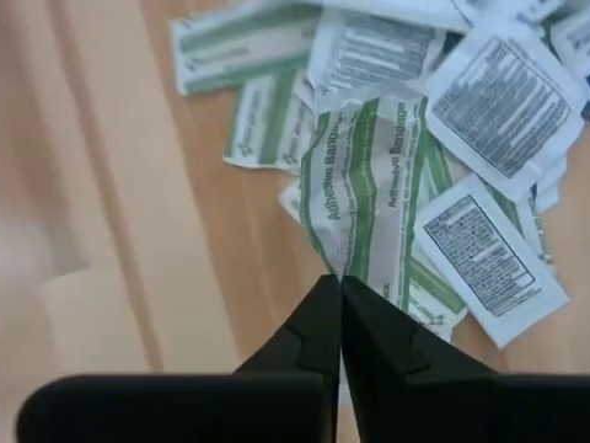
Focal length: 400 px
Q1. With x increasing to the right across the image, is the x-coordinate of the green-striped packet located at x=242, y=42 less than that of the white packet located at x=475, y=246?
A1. yes

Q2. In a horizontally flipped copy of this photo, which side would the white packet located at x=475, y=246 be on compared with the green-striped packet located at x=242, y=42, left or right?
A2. left

